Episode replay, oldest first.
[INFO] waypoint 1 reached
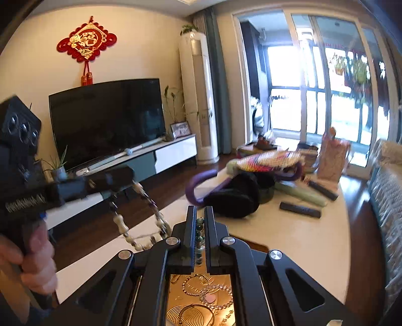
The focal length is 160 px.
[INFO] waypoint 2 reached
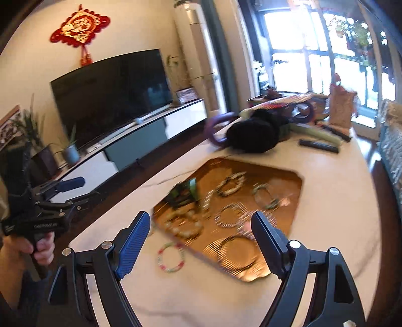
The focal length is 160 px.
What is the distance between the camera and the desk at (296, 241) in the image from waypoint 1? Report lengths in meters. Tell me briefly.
Maybe 0.31 meters.
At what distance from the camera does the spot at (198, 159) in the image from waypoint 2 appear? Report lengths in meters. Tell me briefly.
Somewhere near 0.47 meters.
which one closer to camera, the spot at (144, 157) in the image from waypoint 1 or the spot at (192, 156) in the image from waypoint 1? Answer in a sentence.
Pretty sure it's the spot at (144, 157) in the image from waypoint 1.
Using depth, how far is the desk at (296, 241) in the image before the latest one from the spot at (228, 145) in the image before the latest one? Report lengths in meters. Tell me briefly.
Best guess: 1.94 meters.
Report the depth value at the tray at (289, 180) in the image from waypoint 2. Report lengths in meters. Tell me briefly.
Depth: 0.30 meters.
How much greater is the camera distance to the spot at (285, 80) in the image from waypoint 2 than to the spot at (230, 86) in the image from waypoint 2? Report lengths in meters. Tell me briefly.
About 0.69 meters.
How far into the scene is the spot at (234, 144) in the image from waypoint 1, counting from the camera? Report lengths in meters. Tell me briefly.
Roughly 2.18 meters.
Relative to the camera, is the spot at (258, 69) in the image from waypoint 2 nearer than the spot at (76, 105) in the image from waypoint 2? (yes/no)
No
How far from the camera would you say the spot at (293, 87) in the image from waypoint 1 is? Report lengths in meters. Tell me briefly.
Somewhere near 2.47 meters.
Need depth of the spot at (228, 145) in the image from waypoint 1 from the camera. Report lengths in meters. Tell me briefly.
2.17 meters, roughly.
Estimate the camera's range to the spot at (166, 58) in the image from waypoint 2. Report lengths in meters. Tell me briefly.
1.35 meters from the camera.
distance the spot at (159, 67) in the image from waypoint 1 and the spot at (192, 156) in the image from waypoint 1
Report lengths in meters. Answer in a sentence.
It comes to 1.16 meters.
